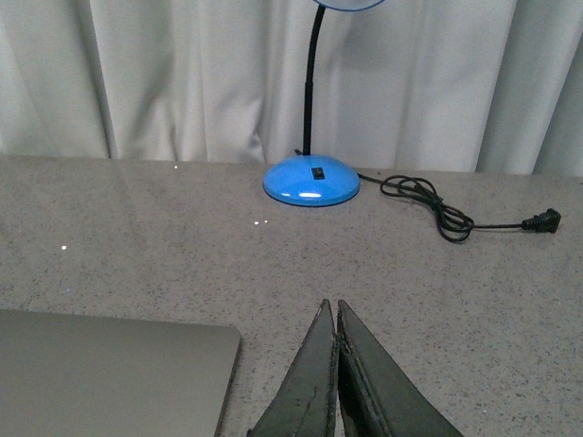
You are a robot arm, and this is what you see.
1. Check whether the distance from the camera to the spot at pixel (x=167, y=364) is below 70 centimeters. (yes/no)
yes
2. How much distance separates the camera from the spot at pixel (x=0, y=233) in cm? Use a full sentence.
The distance from the camera to the spot at pixel (x=0, y=233) comes out to 45.9 centimeters.
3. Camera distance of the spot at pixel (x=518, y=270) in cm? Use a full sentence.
The depth of the spot at pixel (x=518, y=270) is 39.2 centimeters.
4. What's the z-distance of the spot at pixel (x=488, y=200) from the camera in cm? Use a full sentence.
Seen from the camera, the spot at pixel (x=488, y=200) lies at a depth of 53.0 centimeters.
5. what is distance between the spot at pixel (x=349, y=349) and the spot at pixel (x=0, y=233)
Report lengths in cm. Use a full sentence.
The direct distance between the spot at pixel (x=349, y=349) and the spot at pixel (x=0, y=233) works out to 53.0 centimeters.
